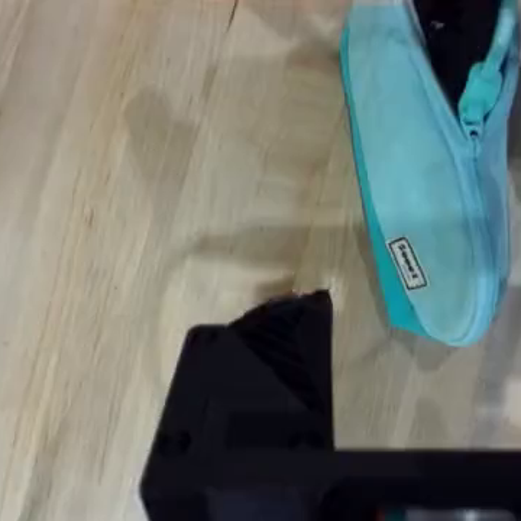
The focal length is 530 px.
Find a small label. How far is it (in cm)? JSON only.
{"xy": [401, 248], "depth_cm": 31.9}
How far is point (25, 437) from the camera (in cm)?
35.6
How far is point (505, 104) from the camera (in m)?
0.279
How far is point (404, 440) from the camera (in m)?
0.357
